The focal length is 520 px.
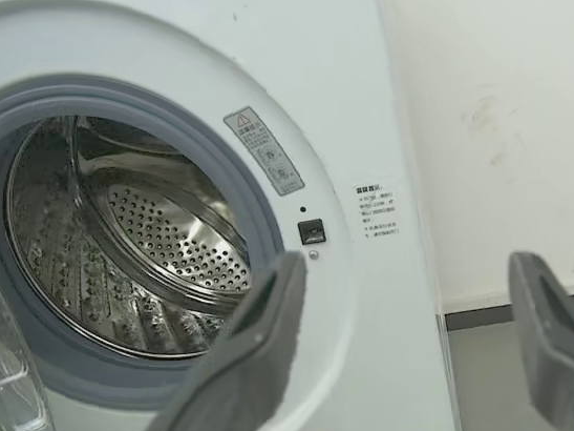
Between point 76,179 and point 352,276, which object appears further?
point 76,179

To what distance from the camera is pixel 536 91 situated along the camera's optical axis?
91.5cm

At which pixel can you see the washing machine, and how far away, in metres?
(148,42), 0.453 metres

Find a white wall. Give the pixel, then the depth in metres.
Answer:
(569, 75), 0.893 metres

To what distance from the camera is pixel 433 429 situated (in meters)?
0.502

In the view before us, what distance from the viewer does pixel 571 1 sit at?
2.813 feet

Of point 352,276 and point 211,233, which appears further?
point 211,233

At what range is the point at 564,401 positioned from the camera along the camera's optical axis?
7.5cm

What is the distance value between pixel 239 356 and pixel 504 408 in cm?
89.1

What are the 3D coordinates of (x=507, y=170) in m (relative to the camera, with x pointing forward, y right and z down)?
(0.971, 0.430, -0.091)

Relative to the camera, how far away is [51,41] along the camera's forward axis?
473 millimetres

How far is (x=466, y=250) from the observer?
104.0 cm

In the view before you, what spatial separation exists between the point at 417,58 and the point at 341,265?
0.603 m

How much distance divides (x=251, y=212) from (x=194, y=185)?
1.429ft

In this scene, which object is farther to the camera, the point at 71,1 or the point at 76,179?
the point at 76,179

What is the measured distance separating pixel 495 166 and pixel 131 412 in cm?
75.5

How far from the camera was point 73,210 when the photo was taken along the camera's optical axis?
932 mm

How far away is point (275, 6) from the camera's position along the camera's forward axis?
1.337 ft

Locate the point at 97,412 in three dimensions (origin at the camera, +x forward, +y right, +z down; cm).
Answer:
(60.2, -20.2, 21.4)
